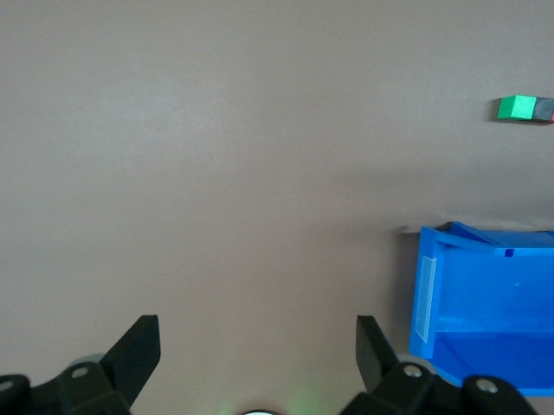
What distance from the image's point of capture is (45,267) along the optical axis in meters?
0.618

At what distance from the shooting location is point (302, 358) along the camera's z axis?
654 mm

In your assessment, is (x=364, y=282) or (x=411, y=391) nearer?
(x=411, y=391)

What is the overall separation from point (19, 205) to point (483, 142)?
32.50 inches

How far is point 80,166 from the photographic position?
0.582m

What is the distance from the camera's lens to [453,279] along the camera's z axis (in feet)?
2.063

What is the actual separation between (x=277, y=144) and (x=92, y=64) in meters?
0.333

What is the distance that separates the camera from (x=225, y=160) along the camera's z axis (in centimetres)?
58.3

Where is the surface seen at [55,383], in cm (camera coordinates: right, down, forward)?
(-6.9, 5.3, 10.3)

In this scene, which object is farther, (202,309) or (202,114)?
(202,309)

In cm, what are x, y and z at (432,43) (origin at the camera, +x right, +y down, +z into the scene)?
(25.2, -27.7, 54.9)

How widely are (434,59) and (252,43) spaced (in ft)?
0.997

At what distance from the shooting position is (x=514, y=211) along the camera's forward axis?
59.5 centimetres

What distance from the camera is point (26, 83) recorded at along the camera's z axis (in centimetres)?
55.6

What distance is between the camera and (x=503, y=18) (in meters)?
0.542

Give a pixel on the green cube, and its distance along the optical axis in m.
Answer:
(518, 107), 0.542 m

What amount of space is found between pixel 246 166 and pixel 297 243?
165 mm

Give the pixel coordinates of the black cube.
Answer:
(545, 111)
